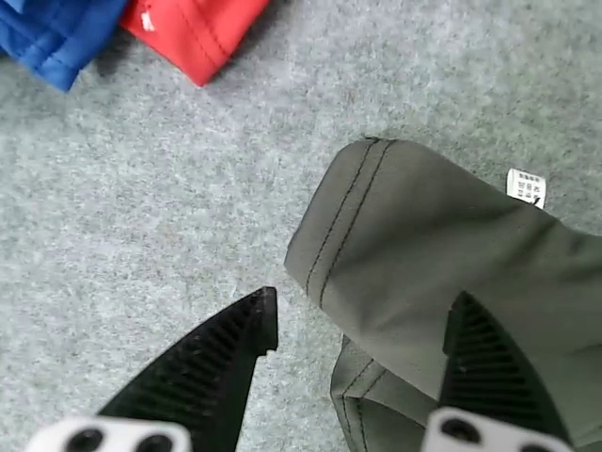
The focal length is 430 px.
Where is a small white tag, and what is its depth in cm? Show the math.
Location: (523, 185)
Opposite edges: (507, 182), (545, 193)
Apparent size = √((545 − 507)² + (193 − 182)²) = 40 px
True size ≈ 1.5 cm
Distance from the camera = focal length × true size / apparent size = 430 × 1.5 / 40 = 16.1 cm
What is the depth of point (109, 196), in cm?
17.9
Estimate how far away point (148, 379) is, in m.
0.089
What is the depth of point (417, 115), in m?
0.163
